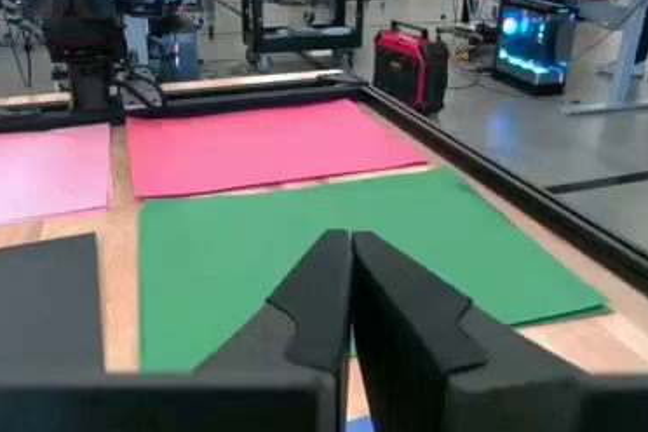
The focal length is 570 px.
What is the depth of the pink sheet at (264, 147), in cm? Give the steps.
Actual size ≈ 31.7 cm
Edges: (129, 159), (398, 136)
Size in the image = √((398 − 129)² + (159 − 136)²) = 270 px
Distance from the camera = focal length × actual size ÷ size in the image = 570 × 31.7 ÷ 270 = 66.9 cm
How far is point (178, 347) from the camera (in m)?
0.343
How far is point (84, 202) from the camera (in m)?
0.522
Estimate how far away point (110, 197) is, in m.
0.536
